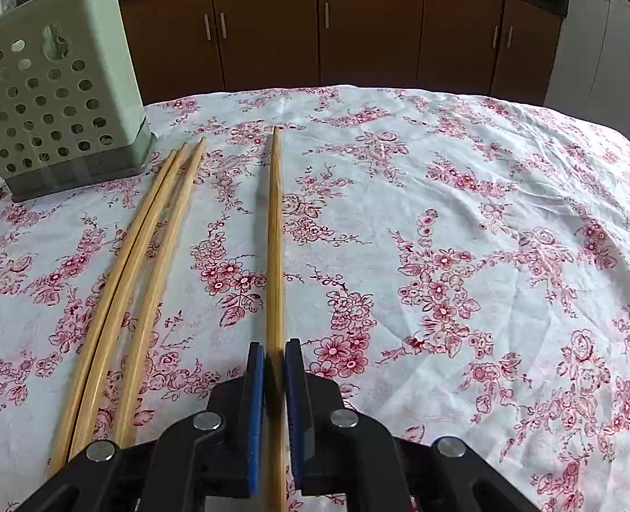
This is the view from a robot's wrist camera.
camera distance: point (108, 288) less than point (493, 192)?
Yes.
More than 9.6 cm between the camera and point (413, 213)?
Yes.
need distance point (68, 255) to point (146, 298)
That's roughly 7.3 cm.
What's the range from the camera to point (68, 255)?
Its depth is about 16.3 cm.
what depth is point (146, 298) at
13.9 cm or so.
How far off is point (291, 287) from whoever took this picture?
Roughly 15.3 cm.
Work out how far point (493, 192) is from point (291, 287).
15.5 cm
What depth would a depth sensor at the camera report for point (12, 305)?
13.6 cm.
